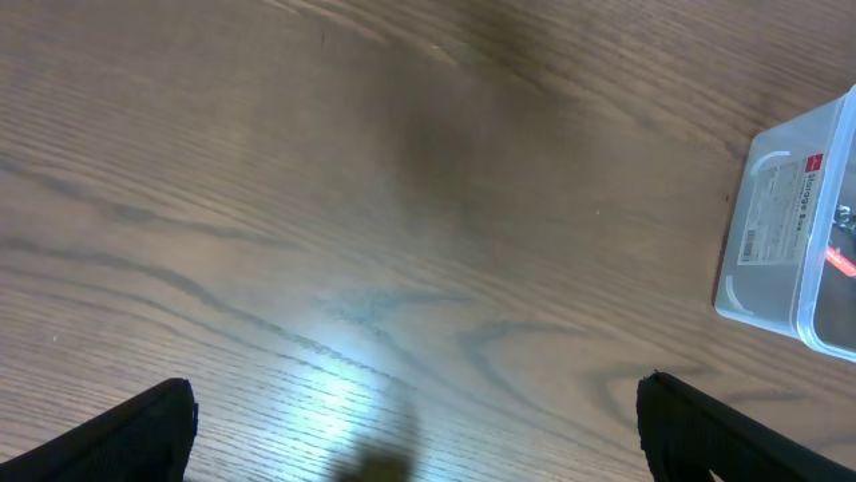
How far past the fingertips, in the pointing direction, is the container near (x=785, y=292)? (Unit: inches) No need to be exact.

7

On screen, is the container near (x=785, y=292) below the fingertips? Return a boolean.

false

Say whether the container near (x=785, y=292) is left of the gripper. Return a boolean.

false

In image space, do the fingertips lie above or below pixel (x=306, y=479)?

above

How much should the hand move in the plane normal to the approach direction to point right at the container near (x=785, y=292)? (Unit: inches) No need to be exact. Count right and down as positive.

(9, 3)

